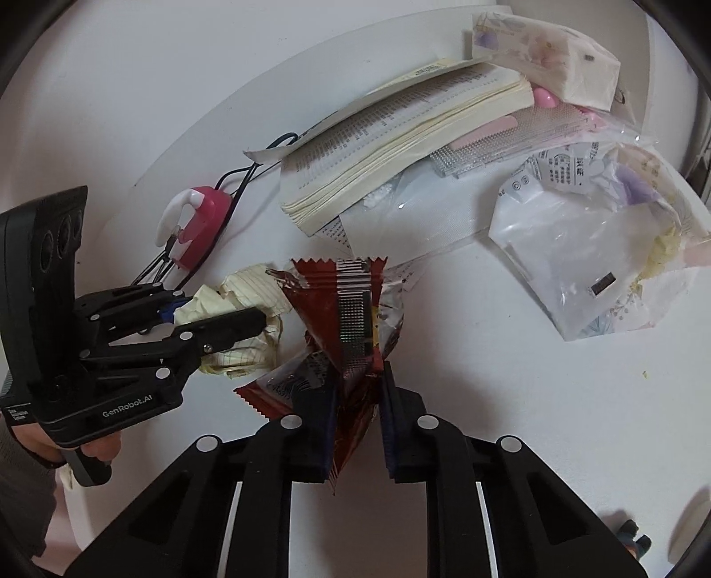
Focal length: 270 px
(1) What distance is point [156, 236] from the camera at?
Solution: 21.4 centimeters
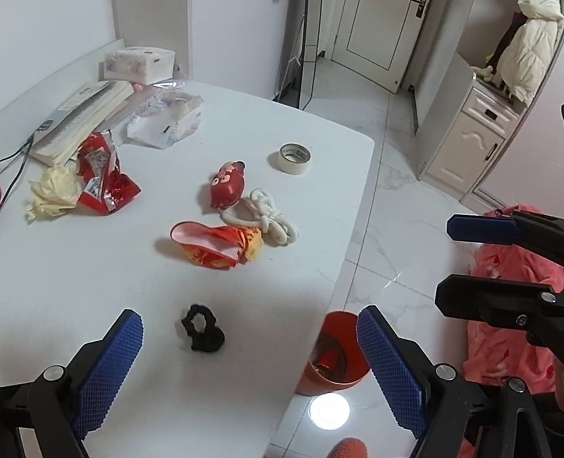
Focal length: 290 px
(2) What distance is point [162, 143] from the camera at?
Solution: 39.6 centimeters
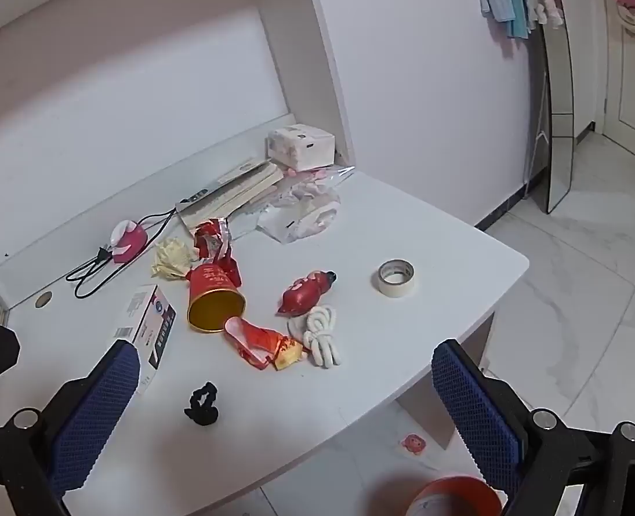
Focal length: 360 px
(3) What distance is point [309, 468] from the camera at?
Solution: 91.7 centimeters
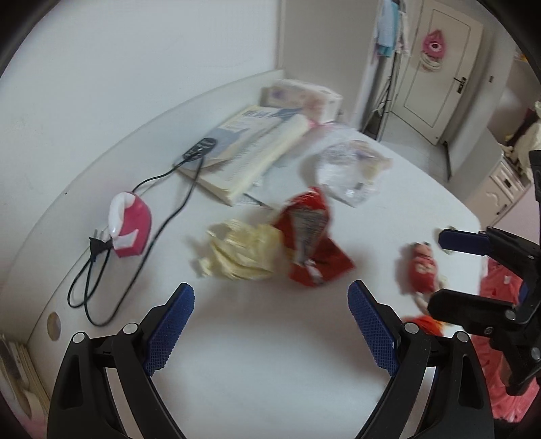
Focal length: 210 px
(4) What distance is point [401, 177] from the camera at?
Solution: 33.2 centimeters
